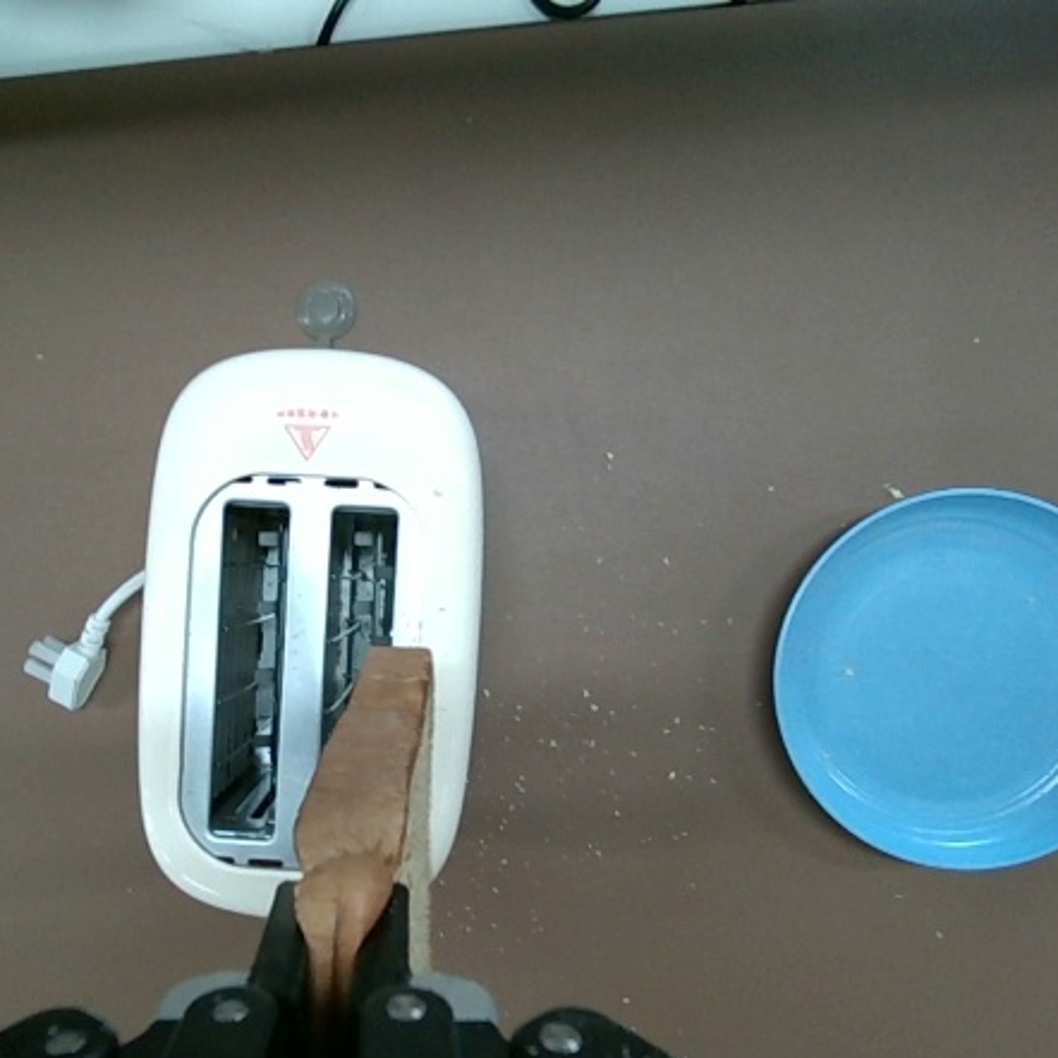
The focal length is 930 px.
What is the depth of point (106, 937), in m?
0.521
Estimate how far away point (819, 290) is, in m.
0.499
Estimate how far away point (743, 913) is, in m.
0.508
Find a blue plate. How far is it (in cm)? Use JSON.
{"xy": [968, 657], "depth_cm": 49.2}
